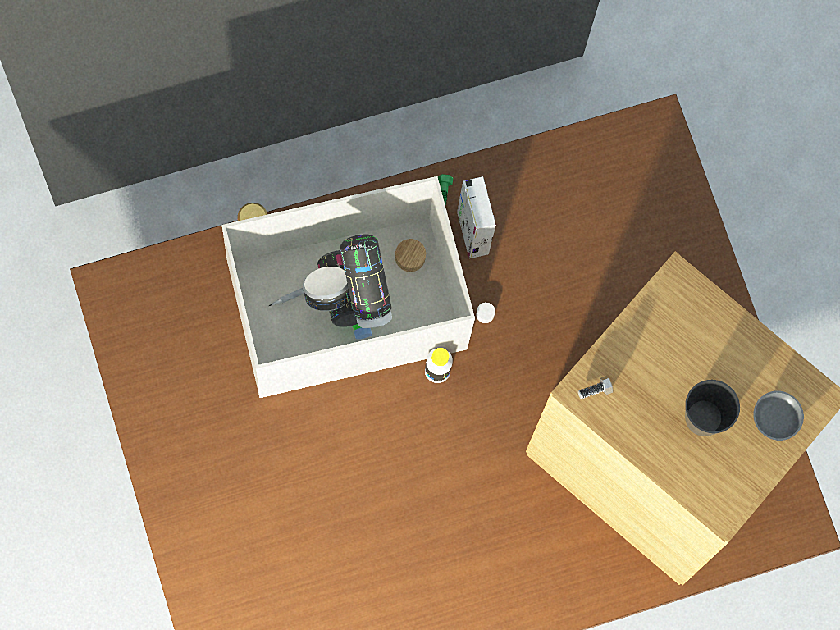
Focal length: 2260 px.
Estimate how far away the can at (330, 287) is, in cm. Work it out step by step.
Physical size ~ 7.6 cm
Edges: (304, 294), (347, 284)
Size in the image = sqrt((347 - 304)**2 + (294 - 284)**2) = 44 px
Depth = focal length * physical size / size in the image = 2260 * 7.6 / 44 = 390.4 cm
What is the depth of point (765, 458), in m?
3.540
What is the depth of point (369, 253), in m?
3.815
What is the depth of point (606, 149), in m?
4.153
